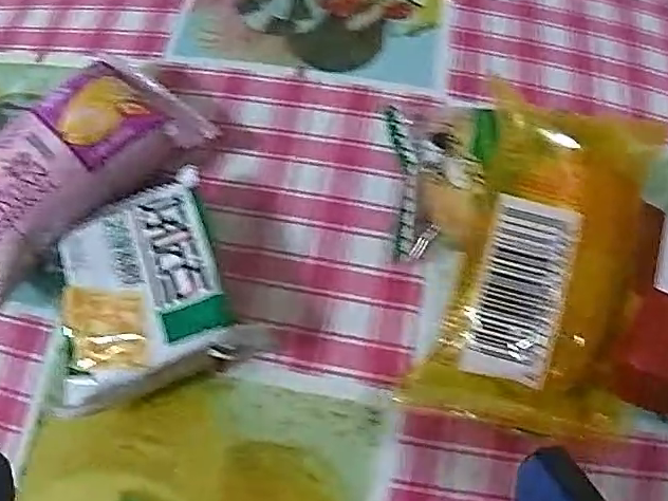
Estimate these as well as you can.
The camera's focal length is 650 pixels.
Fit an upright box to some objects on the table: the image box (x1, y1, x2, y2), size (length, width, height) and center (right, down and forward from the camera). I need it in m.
- yellow snack package: [397, 82, 666, 438], [0.087, 0.071, 0.059], [0.066, 0.007, 0.193] m

